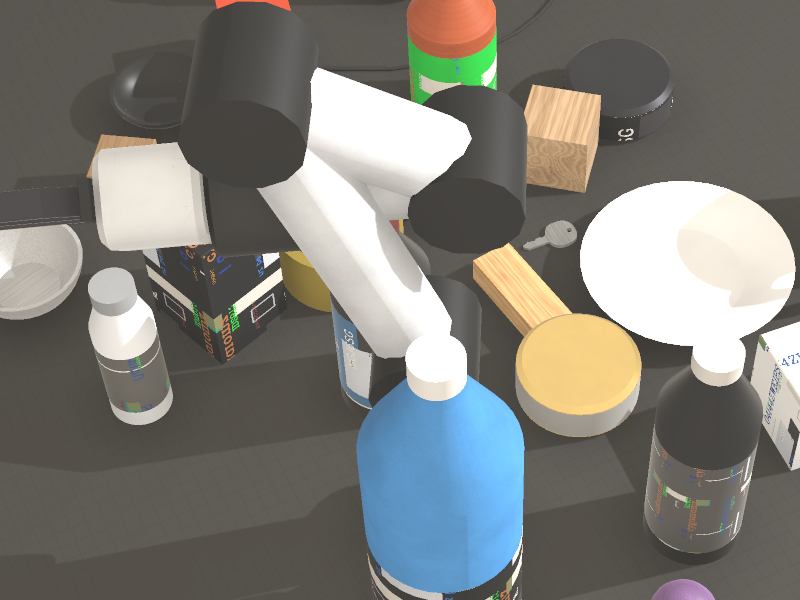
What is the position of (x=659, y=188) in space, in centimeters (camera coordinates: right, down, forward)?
(19.2, -8.3, 132.8)

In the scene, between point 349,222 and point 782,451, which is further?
point 782,451

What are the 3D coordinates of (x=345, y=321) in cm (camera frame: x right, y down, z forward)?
(-3.5, 1.4, 115.5)

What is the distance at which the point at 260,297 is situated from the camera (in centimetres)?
125.4

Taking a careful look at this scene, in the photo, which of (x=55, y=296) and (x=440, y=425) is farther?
(x=55, y=296)

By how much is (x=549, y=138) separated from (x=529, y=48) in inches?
6.25

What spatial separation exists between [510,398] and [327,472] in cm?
13.8

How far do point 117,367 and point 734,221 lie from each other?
462 millimetres

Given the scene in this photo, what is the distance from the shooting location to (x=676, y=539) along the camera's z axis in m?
1.134

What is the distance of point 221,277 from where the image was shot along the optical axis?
120.4 cm

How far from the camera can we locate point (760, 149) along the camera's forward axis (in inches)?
54.06

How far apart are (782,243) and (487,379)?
0.238m

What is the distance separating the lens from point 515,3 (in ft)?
4.874

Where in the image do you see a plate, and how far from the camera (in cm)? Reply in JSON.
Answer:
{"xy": [687, 262], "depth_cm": 130.2}

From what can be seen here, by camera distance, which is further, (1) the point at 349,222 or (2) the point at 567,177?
(2) the point at 567,177

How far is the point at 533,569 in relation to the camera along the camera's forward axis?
1156 mm

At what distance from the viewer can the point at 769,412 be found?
47.16 inches

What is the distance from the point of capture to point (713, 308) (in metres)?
1.275
